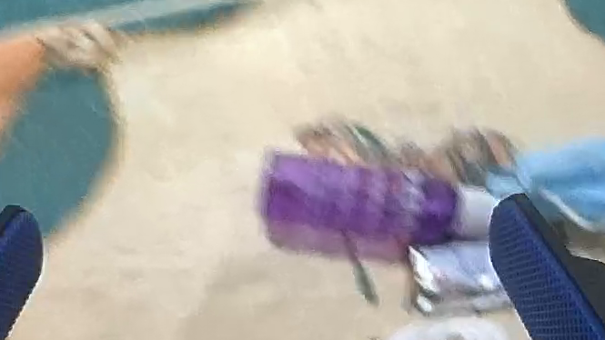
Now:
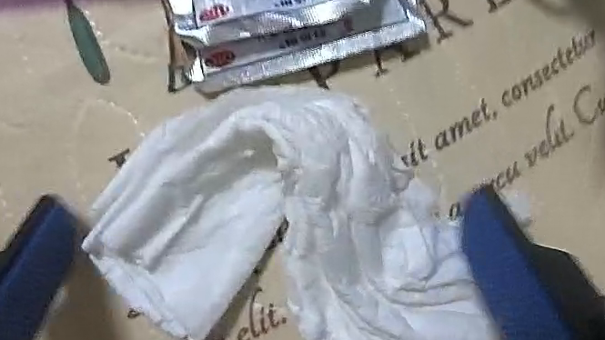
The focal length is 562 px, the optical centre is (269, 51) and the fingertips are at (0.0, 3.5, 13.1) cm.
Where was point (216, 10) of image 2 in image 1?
[440, 275]
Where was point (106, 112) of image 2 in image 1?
[371, 316]
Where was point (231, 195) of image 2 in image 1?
out of view
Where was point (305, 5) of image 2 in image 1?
[480, 277]
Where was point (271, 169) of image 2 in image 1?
out of view
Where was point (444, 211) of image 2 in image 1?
out of view
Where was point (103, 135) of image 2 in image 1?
[368, 327]
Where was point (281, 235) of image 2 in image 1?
out of view
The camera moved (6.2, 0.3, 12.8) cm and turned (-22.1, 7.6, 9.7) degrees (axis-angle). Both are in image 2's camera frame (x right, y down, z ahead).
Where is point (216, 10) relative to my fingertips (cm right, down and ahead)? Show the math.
In image 1: (440, 275)
Lens distortion: too large to triangulate
Depth ≈ 12.1 cm
Right of the camera = (x − centre x) × depth / focal length = (216 − 269) × 12.1 / 562 = -1.1 cm
Down from the camera = (y − centre y) × depth / focal length = (10 − 51) × 12.1 / 562 = -0.9 cm
Offset = (right, down, depth) − fingertips = (-1.1, -0.9, 12.1) − (0.0, 3.5, 13.1) = (-1.1, -4.4, -1.0) cm
Between the fingers? no
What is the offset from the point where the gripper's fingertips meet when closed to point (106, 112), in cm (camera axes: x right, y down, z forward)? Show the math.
In image 1: (371, 316)
Lens distortion: too large to triangulate
Depth ≈ 12.5 cm
Right of the camera = (x − centre x) × depth / focal length = (106 − 269) × 12.5 / 562 = -3.6 cm
Down from the camera = (y − centre y) × depth / focal length = (112 − 51) × 12.5 / 562 = 1.4 cm
Offset = (right, down, depth) − fingertips = (-3.6, 1.4, 12.5) − (0.0, 3.5, 13.1) = (-3.6, -2.1, -0.6) cm
Between the fingers? no
